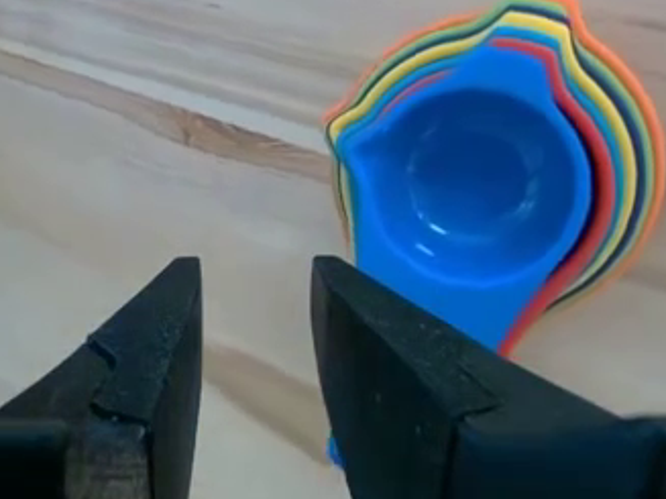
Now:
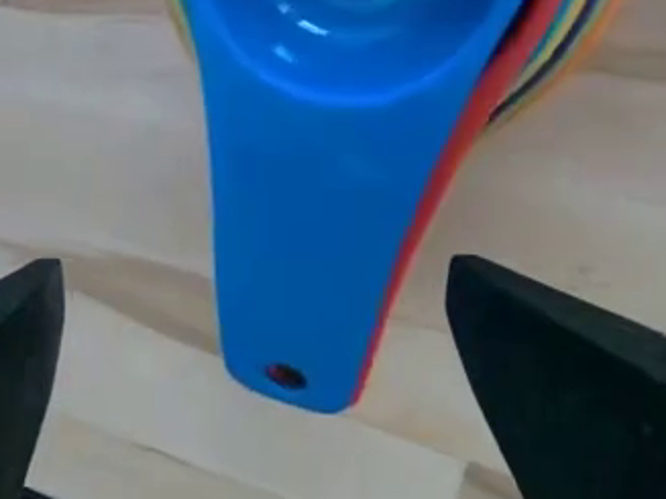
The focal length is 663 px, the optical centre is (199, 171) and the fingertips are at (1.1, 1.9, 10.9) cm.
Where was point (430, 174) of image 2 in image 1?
[504, 340]
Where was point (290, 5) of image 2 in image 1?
[425, 214]
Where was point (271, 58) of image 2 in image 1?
[409, 246]
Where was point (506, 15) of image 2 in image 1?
[563, 249]
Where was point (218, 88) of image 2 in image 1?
[370, 258]
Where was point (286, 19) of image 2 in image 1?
[421, 222]
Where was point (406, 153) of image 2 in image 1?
[490, 324]
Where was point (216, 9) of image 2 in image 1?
[377, 210]
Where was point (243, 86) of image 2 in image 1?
[386, 259]
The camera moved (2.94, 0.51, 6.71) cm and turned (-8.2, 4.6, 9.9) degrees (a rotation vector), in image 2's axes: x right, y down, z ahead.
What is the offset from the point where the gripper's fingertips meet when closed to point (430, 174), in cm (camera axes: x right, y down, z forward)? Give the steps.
Same point in image 1: (504, 340)
Lens distortion: small, but there's too little parallax to triangulate reliably
Depth by eye ≈ 11.3 cm
Right of the camera = (x - centre x) · depth / focal length = (430 - 199) · 11.3 / 663 = 3.9 cm
Down from the camera = (y - centre y) · depth / focal length = (174 - 171) · 11.3 / 663 = 0.1 cm
From the fingertips = (right, down, depth) - fingertips = (3.9, 0.1, 11.3) - (1.1, 1.9, 10.9) = (2.8, -1.8, 0.4) cm
Between the fingers? maybe
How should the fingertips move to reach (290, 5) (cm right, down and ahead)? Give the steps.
Same point in image 1: (425, 214)
Lens distortion: small
Without the rotation = (425, 214) rotated by (8.2, -4.6, -9.9) degrees = (364, 85)
Shift in y = 85 - 5 = 80 px
Pixels from centre = 85 - 171 = -86 px
Depth = (focal length · move down - pixels from centre · move ahead) / shift = (663 · 0.51 - (-86) · 6.71) / 80 = (338.13 - (-577.06)) / 80 = 915.19 / 80 = 11.4 cm
Right of the camera = (x - centre x) · depth / focal length = (290 - 199) · 11.4 / 663 = 1.6 cm
Down from the camera = (y - centre y) · depth / focal length = (5 - 171) · 11.4 / 663 = -2.9 cm
From the fingertips = (right, down, depth) - fingertips = (1.6, -2.9, 11.4) - (1.1, 1.9, 10.9) = (0.5, -4.8, 0.5) cm
Between the fingers? no
